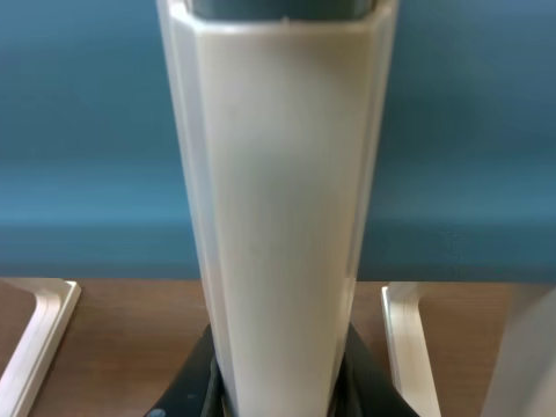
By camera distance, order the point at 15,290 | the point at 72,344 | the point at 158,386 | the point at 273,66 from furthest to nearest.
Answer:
1. the point at 15,290
2. the point at 72,344
3. the point at 158,386
4. the point at 273,66

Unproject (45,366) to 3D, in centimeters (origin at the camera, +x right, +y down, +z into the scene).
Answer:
(-18.4, 12.5, 29.8)

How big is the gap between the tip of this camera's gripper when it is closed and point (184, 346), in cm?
23.7

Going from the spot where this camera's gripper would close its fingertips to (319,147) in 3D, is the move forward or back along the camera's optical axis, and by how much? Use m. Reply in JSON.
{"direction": "back", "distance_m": 0.051}

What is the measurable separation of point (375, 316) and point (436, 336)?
1.88 inches

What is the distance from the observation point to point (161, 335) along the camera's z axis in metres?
0.32

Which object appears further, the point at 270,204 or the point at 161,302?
the point at 161,302

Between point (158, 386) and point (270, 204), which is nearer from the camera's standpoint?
point (270, 204)

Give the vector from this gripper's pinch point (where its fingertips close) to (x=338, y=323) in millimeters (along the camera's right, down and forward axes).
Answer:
(10, -11, -33)

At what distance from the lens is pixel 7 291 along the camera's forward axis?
1.171ft

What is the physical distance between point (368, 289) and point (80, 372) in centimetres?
24.6

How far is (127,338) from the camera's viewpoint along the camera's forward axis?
31.6 cm

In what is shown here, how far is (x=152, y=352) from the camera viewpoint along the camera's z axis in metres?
0.31

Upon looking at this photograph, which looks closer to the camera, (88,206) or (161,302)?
(88,206)

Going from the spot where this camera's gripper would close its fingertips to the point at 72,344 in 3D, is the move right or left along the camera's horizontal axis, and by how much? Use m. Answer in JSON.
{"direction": "left", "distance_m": 0.173}

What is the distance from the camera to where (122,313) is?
0.33 metres

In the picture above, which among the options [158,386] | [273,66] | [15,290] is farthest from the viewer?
[15,290]

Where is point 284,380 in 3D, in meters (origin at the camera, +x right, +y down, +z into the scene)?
(0.001, 0.032, 0.069)

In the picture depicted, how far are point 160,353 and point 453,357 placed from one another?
22.9cm

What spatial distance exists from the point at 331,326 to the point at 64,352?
12.82 inches

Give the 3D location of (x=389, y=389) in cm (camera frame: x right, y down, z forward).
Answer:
(1.9, 3.1, 6.5)

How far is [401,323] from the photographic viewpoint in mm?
289

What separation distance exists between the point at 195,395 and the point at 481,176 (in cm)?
6.8

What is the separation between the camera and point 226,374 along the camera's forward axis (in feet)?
0.24

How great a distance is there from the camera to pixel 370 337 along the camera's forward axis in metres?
0.30

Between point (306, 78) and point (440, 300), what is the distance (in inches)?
12.49

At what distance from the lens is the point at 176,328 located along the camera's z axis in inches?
12.57
